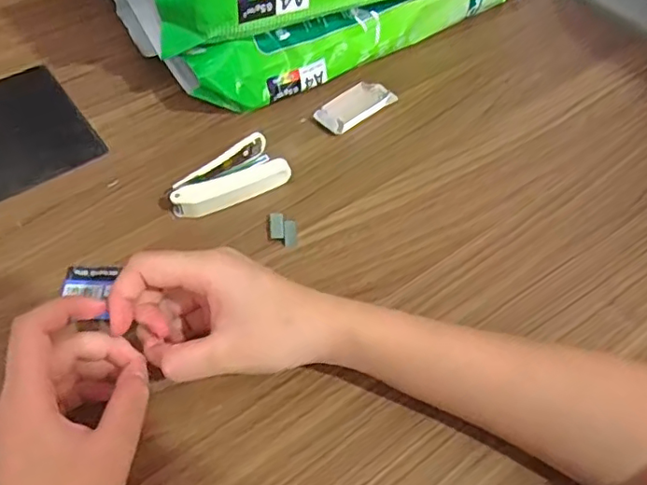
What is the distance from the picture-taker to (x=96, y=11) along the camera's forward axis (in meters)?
0.564

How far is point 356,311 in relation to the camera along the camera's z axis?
1.028 ft

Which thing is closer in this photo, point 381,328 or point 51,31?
point 381,328

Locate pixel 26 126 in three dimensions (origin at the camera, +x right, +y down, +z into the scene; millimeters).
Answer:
(-258, -101, 489)

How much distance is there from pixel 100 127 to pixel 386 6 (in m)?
0.279

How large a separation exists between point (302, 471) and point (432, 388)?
8.8 centimetres

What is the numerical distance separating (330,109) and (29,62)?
0.292m

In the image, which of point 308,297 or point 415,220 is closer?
point 308,297

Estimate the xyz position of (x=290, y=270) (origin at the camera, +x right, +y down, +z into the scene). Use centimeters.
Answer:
(-2.3, 2.0, 40.4)

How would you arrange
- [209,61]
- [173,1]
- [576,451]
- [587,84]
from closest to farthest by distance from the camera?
[576,451], [173,1], [209,61], [587,84]

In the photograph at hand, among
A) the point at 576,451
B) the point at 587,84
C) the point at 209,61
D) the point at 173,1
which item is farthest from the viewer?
the point at 587,84

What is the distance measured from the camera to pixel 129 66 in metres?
0.526

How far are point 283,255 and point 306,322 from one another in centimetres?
10.8

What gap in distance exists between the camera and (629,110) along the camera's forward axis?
0.484 metres

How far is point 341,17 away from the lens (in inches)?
20.01

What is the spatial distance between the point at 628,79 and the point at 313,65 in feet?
0.914

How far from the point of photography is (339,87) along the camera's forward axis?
51.3cm

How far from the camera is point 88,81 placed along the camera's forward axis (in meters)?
0.512

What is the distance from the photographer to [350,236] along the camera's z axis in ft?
1.385

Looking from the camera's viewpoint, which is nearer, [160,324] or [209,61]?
[160,324]

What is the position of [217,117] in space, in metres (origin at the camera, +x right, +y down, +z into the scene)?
(-0.092, -0.108, 0.492)

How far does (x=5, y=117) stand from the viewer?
494 millimetres

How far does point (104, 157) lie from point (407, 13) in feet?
0.985
